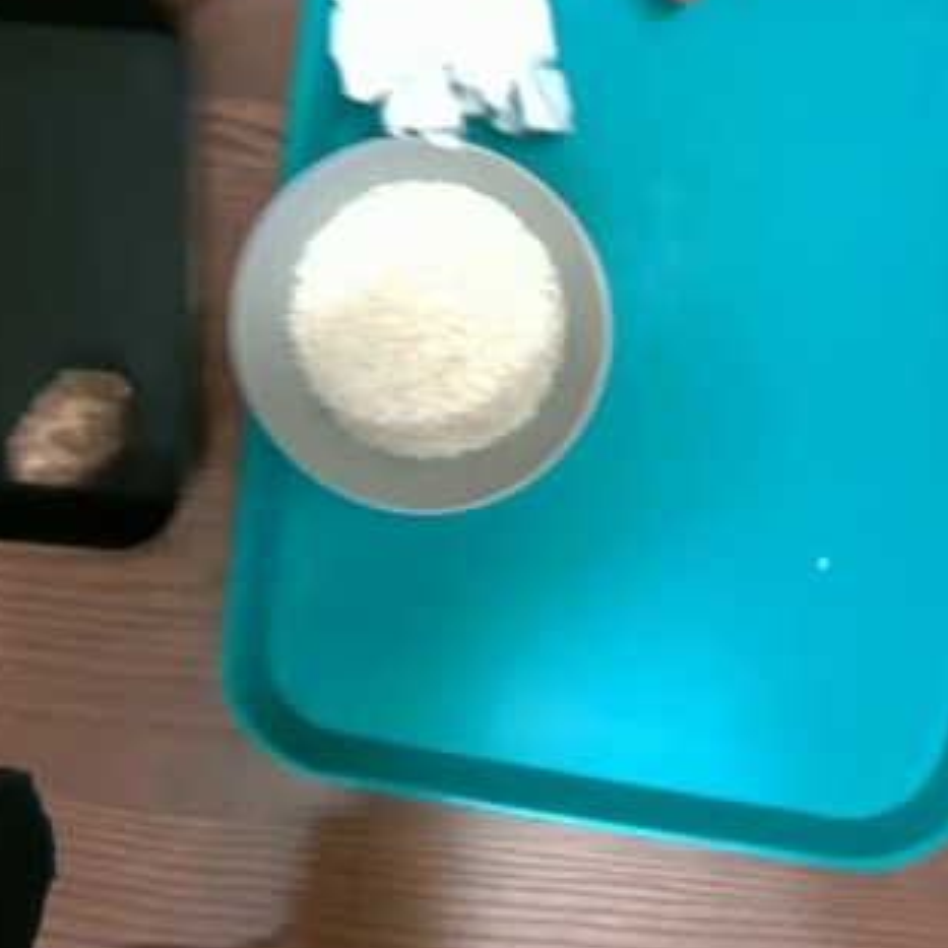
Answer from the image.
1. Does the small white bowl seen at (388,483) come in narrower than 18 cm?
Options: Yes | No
Yes
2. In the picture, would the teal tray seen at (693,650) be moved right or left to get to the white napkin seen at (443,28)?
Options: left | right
left
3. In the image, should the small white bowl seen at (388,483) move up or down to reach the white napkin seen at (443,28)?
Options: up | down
up
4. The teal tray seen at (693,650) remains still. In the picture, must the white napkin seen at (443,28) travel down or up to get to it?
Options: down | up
down
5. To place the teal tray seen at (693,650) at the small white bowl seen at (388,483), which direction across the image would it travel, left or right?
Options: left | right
left
